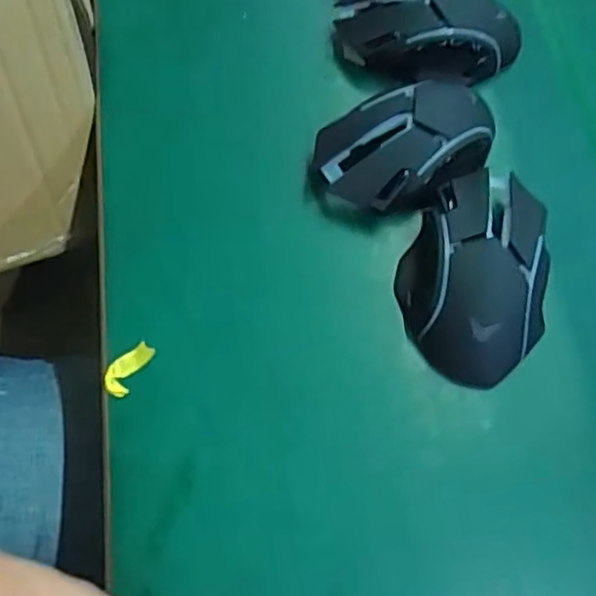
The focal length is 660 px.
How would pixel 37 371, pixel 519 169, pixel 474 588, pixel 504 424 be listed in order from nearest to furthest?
pixel 474 588 → pixel 504 424 → pixel 519 169 → pixel 37 371

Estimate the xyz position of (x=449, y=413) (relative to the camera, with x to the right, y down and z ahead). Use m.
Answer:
(0.077, 0.059, 0.338)

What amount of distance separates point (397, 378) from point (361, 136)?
13.6 centimetres

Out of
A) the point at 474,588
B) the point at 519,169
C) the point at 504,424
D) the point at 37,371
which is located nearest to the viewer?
the point at 474,588

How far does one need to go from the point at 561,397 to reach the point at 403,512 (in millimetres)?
107

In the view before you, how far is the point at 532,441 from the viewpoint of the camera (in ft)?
1.122

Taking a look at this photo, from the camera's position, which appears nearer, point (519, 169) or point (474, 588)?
point (474, 588)

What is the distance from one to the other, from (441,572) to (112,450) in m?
0.165

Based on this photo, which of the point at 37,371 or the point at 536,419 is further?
the point at 37,371

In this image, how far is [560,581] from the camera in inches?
12.47

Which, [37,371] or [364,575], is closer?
[364,575]

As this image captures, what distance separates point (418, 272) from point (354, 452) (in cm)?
10.3

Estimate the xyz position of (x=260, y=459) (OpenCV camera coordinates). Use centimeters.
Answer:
(-1.8, 8.0, 32.8)

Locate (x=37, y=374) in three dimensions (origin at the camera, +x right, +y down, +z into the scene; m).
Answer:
(-0.170, 0.050, 0.429)

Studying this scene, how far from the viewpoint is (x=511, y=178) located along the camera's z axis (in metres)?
0.378

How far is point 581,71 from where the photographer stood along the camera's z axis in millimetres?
443

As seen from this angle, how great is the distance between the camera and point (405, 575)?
31.0 cm

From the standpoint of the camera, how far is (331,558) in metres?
0.315

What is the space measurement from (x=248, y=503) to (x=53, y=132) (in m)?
0.238

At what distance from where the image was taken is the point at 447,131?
36.5 cm

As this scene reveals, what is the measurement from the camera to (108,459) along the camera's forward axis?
317 millimetres

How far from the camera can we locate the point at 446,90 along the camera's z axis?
383 mm

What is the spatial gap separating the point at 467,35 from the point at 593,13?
137 millimetres
